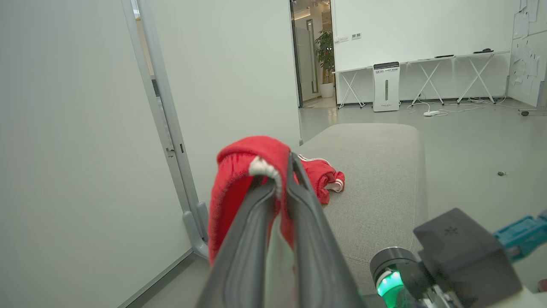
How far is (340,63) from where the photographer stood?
11.811 ft

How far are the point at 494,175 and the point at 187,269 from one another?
1.846 metres

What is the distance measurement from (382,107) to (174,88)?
10.661 feet

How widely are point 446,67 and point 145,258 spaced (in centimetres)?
400.6

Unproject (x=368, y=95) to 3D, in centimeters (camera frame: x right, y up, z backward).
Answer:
(164.6, 91.5, -361.4)

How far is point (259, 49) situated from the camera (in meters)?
1.124

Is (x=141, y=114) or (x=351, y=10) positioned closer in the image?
(x=141, y=114)

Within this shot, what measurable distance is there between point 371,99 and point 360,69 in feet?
1.802

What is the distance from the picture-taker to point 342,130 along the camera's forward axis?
3.722 ft

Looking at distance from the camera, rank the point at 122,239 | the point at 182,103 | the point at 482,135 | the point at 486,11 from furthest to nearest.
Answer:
the point at 486,11 → the point at 482,135 → the point at 182,103 → the point at 122,239

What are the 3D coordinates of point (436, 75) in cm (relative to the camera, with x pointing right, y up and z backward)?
(244.0, 107.4, -303.6)

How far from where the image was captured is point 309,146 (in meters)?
0.958

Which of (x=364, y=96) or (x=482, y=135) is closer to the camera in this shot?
(x=482, y=135)

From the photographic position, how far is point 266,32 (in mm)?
1158

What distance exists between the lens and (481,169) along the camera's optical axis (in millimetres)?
1355

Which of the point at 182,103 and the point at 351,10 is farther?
the point at 351,10

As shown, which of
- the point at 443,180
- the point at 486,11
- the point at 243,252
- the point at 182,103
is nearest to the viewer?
the point at 243,252

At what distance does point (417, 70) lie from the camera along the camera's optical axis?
314.4 cm

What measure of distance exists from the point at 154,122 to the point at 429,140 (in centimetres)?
222.6

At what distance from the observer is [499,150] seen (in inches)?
60.71

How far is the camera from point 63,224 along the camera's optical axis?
1.689 feet

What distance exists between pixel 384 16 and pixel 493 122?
2.011 metres

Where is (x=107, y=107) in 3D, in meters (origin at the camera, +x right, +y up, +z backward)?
(-0.479, 0.118, -0.589)
